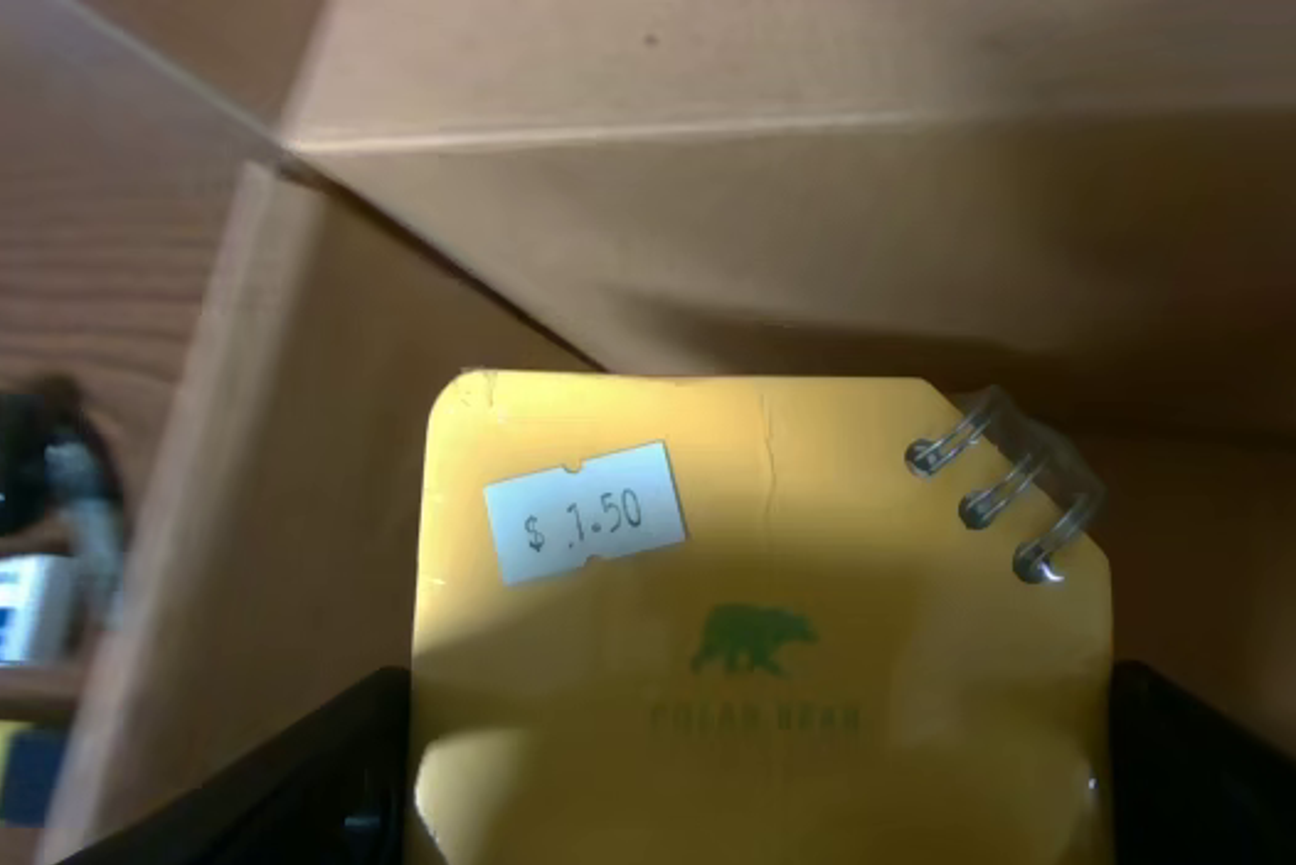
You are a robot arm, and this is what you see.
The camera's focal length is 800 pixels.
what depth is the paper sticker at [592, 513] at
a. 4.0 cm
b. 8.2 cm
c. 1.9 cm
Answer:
b
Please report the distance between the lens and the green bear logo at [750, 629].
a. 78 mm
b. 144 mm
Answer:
a
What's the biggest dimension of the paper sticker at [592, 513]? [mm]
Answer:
19 mm
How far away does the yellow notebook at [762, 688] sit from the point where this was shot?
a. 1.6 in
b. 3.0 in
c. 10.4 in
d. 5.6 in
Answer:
b
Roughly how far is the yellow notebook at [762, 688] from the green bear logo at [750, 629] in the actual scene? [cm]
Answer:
0.6 cm
